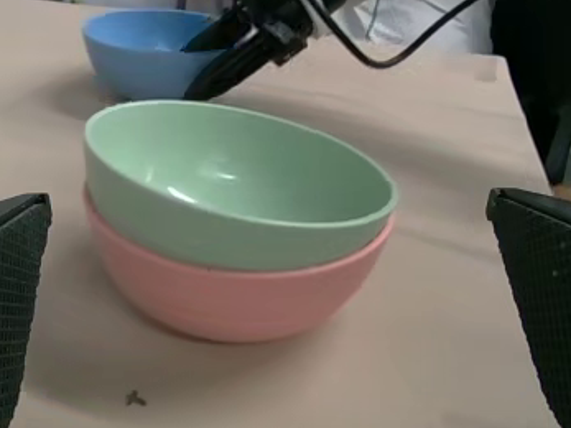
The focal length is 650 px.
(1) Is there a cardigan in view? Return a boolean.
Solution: False
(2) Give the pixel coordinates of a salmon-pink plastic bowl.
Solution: x=236, y=290
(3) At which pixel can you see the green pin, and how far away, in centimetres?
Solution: This photo doesn't show any green pin.
